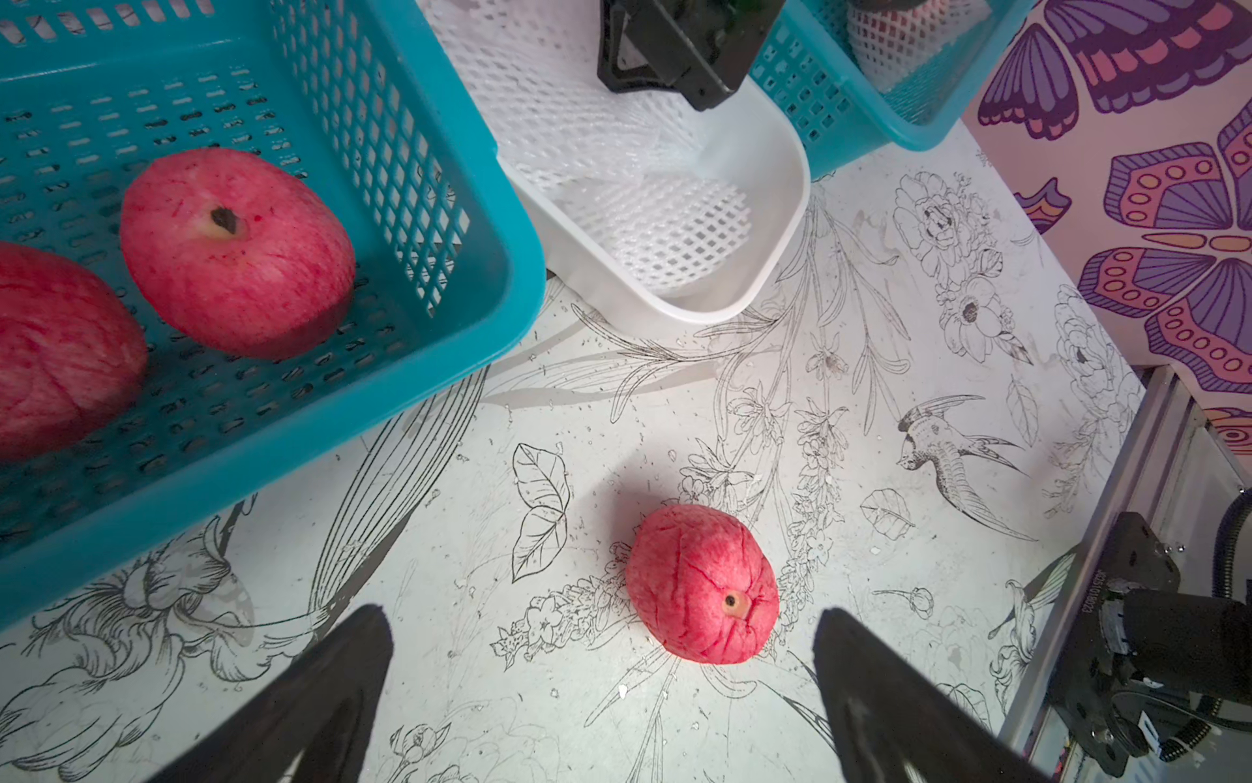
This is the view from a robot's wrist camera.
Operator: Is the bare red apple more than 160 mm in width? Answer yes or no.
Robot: no
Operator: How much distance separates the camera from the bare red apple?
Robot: 192 mm
